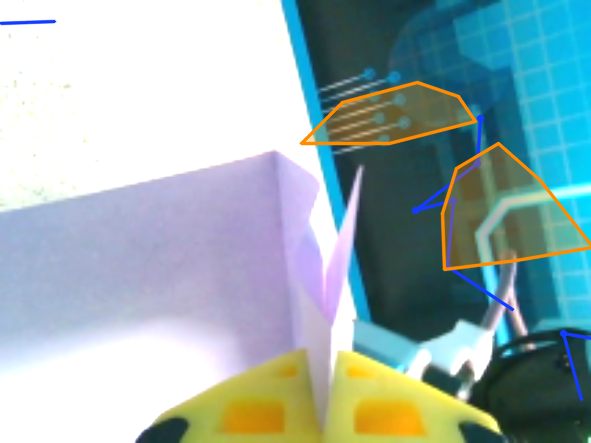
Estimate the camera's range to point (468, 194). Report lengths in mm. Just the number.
651

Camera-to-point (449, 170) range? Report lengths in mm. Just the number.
660

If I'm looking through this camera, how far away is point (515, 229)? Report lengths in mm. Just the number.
626

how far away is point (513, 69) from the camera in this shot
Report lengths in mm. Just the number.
590

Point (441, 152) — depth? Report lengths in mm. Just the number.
662

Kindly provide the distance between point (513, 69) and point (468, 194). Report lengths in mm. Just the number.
191

